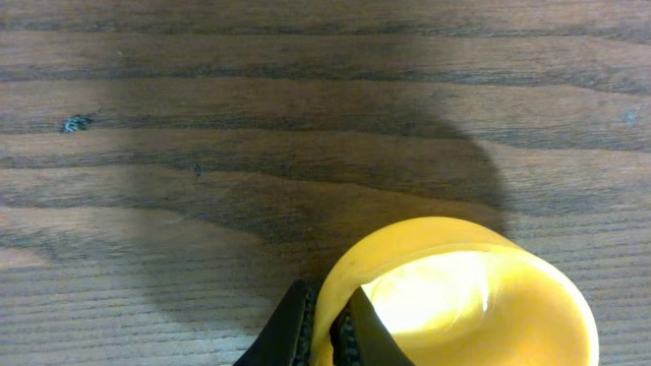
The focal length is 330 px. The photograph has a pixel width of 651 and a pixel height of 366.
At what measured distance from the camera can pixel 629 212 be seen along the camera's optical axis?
0.10 meters

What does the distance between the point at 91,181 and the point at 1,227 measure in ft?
0.09

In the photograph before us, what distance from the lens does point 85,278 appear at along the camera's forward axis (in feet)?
0.31

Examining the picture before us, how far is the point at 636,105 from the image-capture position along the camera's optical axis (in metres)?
0.09

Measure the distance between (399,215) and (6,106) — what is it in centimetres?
10.6

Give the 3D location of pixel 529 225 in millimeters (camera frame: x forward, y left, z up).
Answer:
(96, -59, -12)

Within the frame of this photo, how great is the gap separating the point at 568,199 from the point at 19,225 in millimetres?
154

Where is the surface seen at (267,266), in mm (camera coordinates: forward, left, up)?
(96, 18, -24)

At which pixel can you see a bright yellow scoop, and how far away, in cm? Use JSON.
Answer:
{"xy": [468, 295], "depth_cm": 9.8}

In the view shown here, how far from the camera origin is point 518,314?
0.09 m

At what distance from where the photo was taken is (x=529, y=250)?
9.8 centimetres

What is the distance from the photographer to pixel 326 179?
0.09m

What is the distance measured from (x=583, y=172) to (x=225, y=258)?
105 mm

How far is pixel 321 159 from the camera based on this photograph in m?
0.09

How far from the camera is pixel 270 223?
0.09 meters

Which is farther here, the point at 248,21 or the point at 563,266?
the point at 563,266
